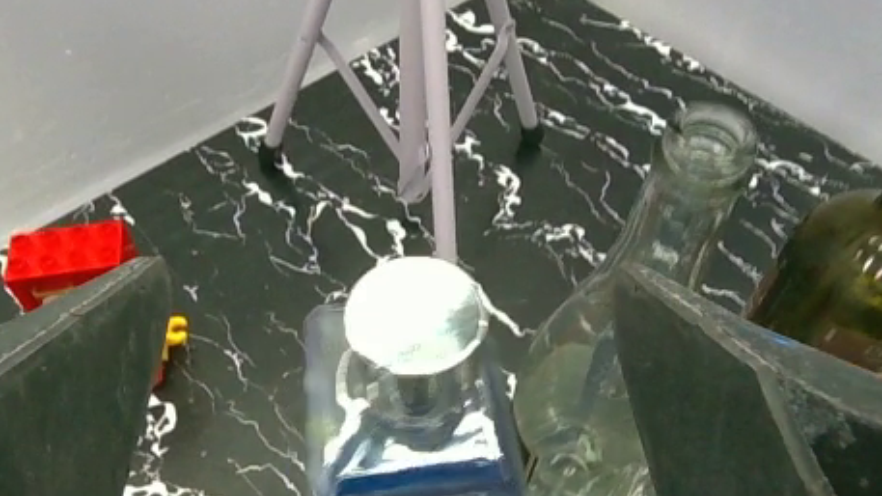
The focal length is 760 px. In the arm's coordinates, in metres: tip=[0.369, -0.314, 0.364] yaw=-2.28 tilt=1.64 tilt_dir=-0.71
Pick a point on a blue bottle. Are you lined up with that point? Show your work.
Blue bottle: pixel (415, 471)
Going straight down, the gripper lands at: (387, 388)
Gap right in the image ≈ 0.008 m
Gap up in the image ≈ -0.009 m
Image right, in the arm's axes = (cos(yaw), sin(yaw)) = (cos(-2.28), sin(-2.28)) = (-0.651, -0.759)
Image up, in the arm's axes = (-sin(yaw), cos(yaw)) = (0.759, -0.651)
Move = gap right × image right + gap up × image up = 0.008 × (-0.651, -0.759) + (-0.009) × (0.759, -0.651) = (-0.012, 0.000) m
Goal = tip + move = (0.369, -0.314) + (-0.012, 0.000) = (0.357, -0.314) m
Distance to move = √((-0.012)² + 0.000²) = 0.012 m
Lined up (within 0.02 m)? 0.012 < 0.02, so yes
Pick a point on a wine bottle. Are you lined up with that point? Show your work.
Wine bottle: pixel (869, 276)
Going straight down, the gripper lands at: (387, 388)
Gap right in the image ≈ 0.205 m
Gap up in the image ≈ 0.106 m
Image right, in the arm's axes = (cos(yaw), sin(yaw)) = (cos(-2.28), sin(-2.28)) = (-0.651, -0.759)
Image up, in the arm's axes = (-sin(yaw), cos(yaw)) = (0.759, -0.651)
Move = gap right × image right + gap up × image up = 0.205 × (-0.651, -0.759) + 0.106 × (0.759, -0.651) = (-0.053, -0.225) m
Goal = tip + move = (0.369, -0.314) + (-0.053, -0.225) = (0.316, -0.539) m
Distance to move = √((-0.053)² + (-0.225)²) = 0.231 m
Lined up (within 0.02 m)? 0.231 ≥ 0.02, so no
